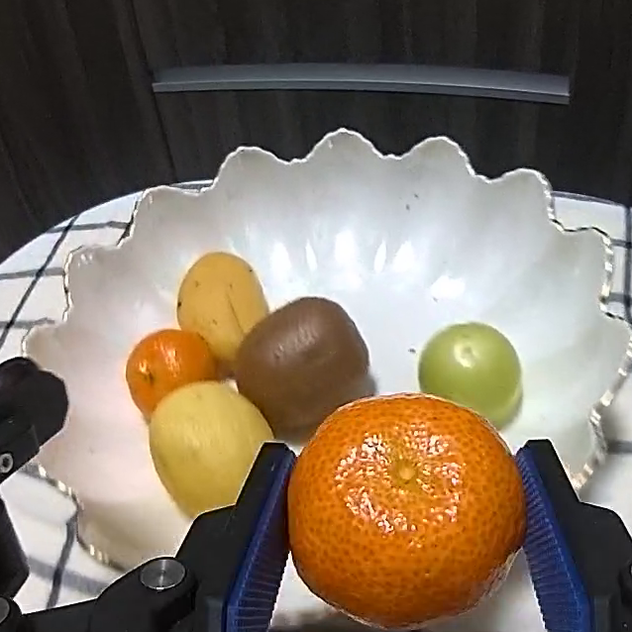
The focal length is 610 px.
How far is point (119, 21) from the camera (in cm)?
74.4
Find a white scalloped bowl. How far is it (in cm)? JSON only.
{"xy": [414, 243], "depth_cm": 37.2}
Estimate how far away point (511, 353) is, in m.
0.274
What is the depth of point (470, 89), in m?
0.736
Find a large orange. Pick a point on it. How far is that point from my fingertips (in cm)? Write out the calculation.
Where the fingertips would meet: at (409, 465), depth: about 12.9 cm
Large orange: at (403, 497), depth: about 9.5 cm
Forward = object depth - fingertip depth = 9.5 - 12.9 = -3.4 cm
Right of the fingertips: about -0.1 cm
Down from the fingertips: about -0.4 cm
Straight-line distance = sqrt(forward^2 + right^2 + down^2) = sqrt((-3.4)^2 + (-0.1)^2 + (-0.4)^2) = 3.4 cm
